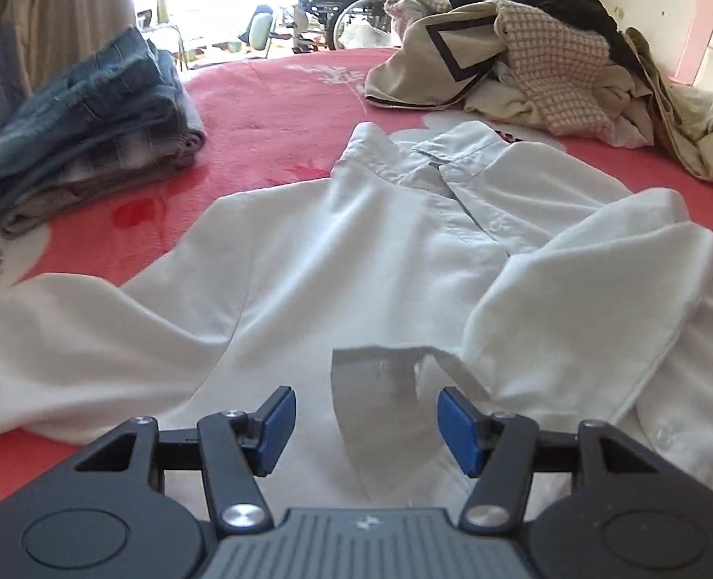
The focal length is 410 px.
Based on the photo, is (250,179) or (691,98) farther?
(691,98)

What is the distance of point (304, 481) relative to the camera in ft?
0.568

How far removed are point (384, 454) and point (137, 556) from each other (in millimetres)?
152

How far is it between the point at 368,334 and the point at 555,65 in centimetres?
50.0

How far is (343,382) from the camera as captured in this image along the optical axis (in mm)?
203

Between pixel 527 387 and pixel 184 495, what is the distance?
182 mm

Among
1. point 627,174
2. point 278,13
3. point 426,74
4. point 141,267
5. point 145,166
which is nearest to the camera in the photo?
point 141,267

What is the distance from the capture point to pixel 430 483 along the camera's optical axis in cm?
17.7

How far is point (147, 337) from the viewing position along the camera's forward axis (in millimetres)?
212

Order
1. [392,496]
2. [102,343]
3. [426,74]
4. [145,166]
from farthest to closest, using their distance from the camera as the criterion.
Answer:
[426,74] → [145,166] → [102,343] → [392,496]

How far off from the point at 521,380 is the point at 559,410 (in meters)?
0.028

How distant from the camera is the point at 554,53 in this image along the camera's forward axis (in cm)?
46.0

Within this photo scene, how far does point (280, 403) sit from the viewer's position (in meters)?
0.116

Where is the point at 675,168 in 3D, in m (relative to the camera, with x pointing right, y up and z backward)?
(0.484, 0.188, -0.473)

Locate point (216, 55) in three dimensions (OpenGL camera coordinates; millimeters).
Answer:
(-927, 1551, -2310)

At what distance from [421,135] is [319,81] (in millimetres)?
235

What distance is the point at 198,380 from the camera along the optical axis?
0.205 metres

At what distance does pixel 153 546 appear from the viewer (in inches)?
1.95

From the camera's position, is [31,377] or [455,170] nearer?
[31,377]

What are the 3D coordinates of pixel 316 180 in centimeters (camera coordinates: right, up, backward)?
(-3.6, 9.8, -36.2)

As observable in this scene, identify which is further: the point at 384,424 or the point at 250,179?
the point at 250,179

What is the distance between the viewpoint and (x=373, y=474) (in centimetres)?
17.9
